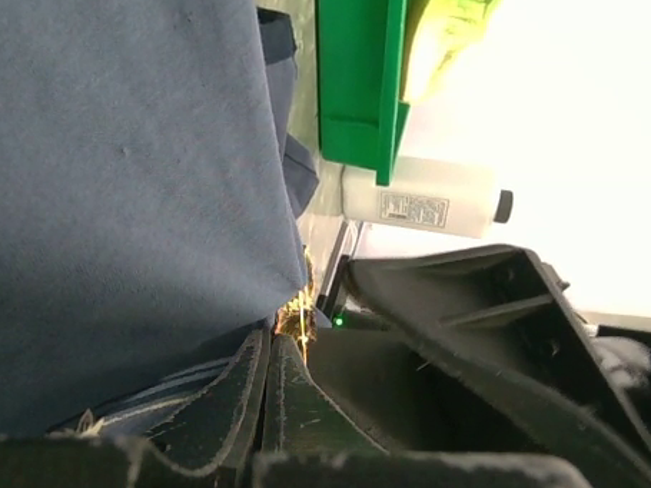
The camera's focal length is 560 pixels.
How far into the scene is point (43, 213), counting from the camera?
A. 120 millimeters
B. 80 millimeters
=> A
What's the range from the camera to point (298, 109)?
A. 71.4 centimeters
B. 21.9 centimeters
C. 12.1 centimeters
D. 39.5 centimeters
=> D
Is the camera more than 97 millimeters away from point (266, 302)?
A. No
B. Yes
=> B
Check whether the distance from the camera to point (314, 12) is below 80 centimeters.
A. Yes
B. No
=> A
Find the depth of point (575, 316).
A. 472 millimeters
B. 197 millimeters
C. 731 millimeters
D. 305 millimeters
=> B
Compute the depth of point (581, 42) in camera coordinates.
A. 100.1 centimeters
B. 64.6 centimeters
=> B
